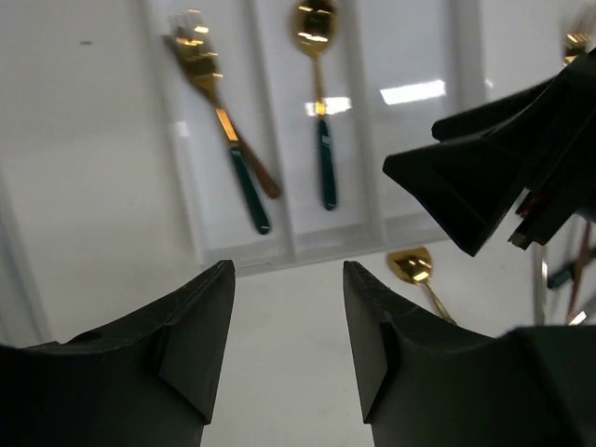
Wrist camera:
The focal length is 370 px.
true distance the point at 49,253 to the dark green handle at pixel 326,163 (centimeters) = 26.6
true distance the point at 398,399 to the point at 325,333 (centimeters) = 31.5
true distance the point at 129,113 to the point at 57,118 (centimeters) = 6.1
true distance the point at 512,219 to the point at 32,302 (centimeters) = 47.9
distant one of the point at 57,118, the point at 398,399 = point at 57,118
